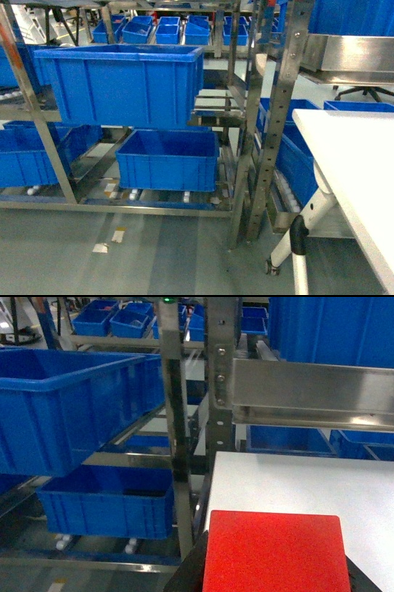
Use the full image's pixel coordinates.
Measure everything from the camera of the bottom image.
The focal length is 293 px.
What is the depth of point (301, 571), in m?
0.070
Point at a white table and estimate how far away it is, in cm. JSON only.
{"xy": [348, 492], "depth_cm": 47.3}
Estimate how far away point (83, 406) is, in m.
0.536
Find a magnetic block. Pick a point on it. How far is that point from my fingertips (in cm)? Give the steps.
Where the fingertips would meet: pixel (263, 543), depth ≈ 10.1 cm
Magnetic block: pixel (276, 579), depth ≈ 6.9 cm
Ahead = object depth − fingertip depth = 6.9 − 10.1 = -3.2 cm
Right of the fingertips ≈ 0.0 cm
Down from the fingertips ≈ 0.1 cm
Straight-line distance = √(ahead² + right² + down²) = √((-3.2)² + 0.0² + 0.1²) = 3.2 cm
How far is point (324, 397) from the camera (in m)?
0.436
